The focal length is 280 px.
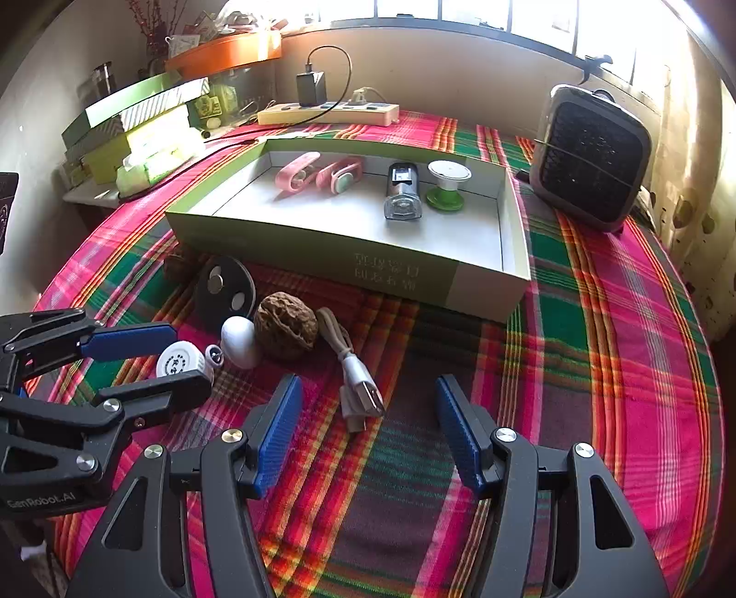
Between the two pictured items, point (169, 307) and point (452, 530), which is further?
point (169, 307)

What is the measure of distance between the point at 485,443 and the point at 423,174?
0.23 m

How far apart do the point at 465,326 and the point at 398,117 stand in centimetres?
42.0

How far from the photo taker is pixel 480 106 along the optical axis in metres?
0.43

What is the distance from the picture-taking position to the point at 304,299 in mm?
157

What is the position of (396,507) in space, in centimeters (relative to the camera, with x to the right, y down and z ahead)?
(1.2, 7.9, 9.2)

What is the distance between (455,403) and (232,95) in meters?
0.67

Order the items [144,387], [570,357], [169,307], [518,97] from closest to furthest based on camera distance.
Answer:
1. [144,387]
2. [570,357]
3. [169,307]
4. [518,97]

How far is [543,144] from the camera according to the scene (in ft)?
0.64

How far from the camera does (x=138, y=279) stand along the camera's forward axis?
174mm

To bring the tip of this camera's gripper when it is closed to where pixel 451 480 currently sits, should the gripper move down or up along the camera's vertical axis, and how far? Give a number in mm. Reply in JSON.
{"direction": "down", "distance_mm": 34}

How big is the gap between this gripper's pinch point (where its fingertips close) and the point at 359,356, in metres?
0.01

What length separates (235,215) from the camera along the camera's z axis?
0.698 ft

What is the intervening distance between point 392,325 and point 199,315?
109 millimetres

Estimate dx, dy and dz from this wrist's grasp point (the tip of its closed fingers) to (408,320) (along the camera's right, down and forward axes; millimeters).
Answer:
(21, -30, 18)

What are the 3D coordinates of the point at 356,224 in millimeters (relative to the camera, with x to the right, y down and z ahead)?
(-7, -60, 198)

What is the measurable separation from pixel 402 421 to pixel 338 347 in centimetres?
4.4

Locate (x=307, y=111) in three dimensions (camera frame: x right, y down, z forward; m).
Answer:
(-0.098, -0.331, 0.384)

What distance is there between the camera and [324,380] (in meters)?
0.13

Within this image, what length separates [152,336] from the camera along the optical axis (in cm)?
12.1

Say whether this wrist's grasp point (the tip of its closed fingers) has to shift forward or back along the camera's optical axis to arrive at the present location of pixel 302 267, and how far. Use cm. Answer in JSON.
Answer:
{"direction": "forward", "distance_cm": 3.2}

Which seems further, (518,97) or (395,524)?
(518,97)

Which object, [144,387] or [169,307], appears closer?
[144,387]

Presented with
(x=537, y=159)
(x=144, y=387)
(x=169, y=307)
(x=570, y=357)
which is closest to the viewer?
(x=144, y=387)

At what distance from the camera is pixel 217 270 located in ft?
0.47

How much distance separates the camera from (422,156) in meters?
0.22

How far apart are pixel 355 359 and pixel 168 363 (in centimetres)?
9.1
